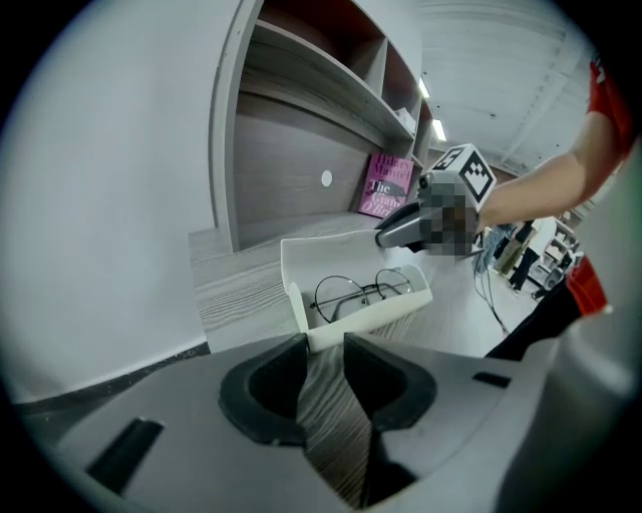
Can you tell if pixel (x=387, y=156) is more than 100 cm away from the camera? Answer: Nope
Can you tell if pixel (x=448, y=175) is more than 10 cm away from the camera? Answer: Yep
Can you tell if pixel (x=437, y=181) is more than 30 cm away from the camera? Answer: Nope
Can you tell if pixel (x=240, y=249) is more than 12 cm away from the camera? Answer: Yep
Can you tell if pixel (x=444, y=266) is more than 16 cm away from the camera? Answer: Yep
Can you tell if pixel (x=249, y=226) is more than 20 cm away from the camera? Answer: Yep
